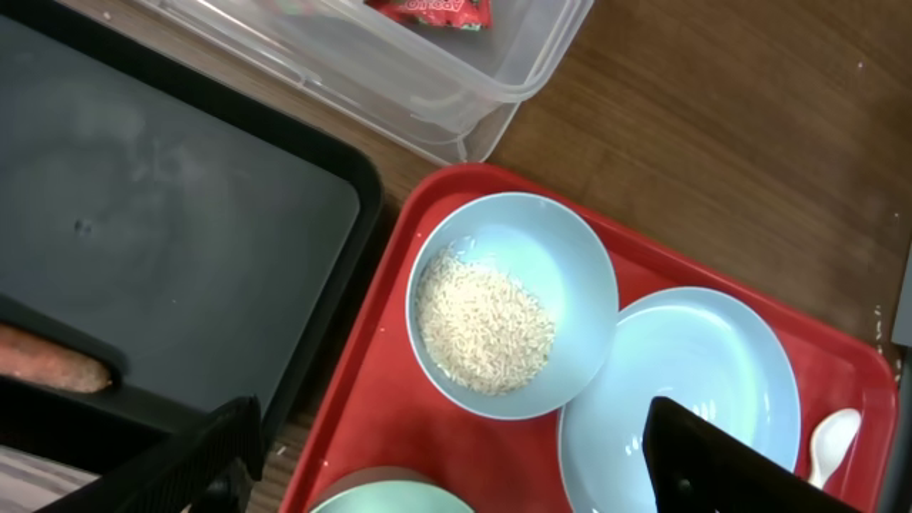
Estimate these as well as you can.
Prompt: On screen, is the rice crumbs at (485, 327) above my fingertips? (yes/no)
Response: Yes.

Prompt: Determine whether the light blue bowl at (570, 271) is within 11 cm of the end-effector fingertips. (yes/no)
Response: No

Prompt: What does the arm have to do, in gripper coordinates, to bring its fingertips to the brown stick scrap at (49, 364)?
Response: Go 19.3 cm to the left, 6.9 cm down and 10.2 cm forward.

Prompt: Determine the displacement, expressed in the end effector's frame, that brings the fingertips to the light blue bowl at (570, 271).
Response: In the end effector's frame, the offset from the fingertips to the light blue bowl at (570, 271) is 7.0 cm to the right, 5.9 cm down and 17.8 cm forward.

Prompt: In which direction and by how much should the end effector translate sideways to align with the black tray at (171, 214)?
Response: From here, 15.2 cm to the left.

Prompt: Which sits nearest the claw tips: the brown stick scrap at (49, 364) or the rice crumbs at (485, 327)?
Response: The rice crumbs are nearer.

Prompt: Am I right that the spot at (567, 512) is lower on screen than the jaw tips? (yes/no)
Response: Yes.

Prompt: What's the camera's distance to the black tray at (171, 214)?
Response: Roughly 24.7 cm.

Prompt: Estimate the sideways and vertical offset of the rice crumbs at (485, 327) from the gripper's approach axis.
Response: In the end effector's frame, pointing the fingers straight at the rice crumbs at (485, 327) calls for a shift of 1.8 cm to the right and 8.8 cm down.

